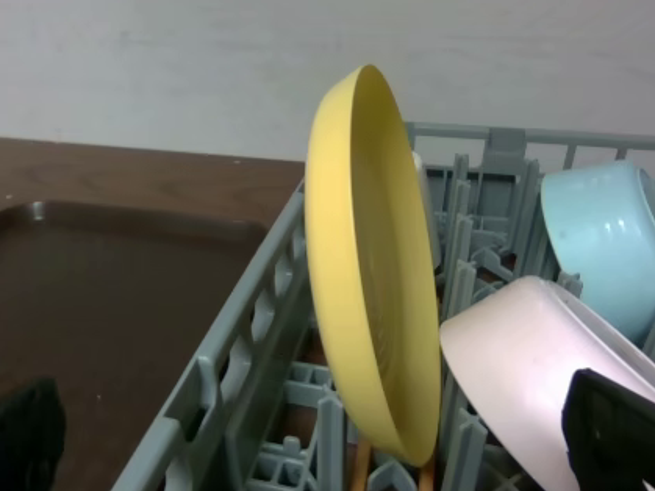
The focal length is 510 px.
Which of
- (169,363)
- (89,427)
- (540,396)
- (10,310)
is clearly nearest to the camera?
(540,396)

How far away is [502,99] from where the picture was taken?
0.544m

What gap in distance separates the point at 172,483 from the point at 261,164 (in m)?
0.483

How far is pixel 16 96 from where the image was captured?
68.7 cm

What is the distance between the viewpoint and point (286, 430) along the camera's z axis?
292mm

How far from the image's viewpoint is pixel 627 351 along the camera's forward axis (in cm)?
22.9

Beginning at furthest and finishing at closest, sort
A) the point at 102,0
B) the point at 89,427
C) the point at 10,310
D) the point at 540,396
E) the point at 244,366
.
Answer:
the point at 102,0, the point at 10,310, the point at 89,427, the point at 244,366, the point at 540,396

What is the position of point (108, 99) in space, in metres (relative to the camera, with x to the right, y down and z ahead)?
(-0.292, -0.195, 0.655)

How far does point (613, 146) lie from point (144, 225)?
0.429 metres

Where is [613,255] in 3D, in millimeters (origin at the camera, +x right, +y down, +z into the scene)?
(152, 5, 276)

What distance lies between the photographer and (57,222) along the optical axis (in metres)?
0.499

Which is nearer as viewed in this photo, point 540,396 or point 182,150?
point 540,396

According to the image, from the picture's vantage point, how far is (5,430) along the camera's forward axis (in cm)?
7.9

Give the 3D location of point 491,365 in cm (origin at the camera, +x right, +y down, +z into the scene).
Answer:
(6.3, 4.6, 20.0)

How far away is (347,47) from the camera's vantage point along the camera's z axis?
1.816 ft

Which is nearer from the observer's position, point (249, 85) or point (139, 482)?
point (139, 482)

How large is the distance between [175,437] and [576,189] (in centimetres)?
25.4

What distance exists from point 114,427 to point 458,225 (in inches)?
9.49

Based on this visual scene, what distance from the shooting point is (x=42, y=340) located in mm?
354

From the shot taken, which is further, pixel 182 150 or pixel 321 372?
pixel 182 150

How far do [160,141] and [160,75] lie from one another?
0.088 metres

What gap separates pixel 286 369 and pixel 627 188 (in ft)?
0.722

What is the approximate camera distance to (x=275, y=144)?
63.2 cm
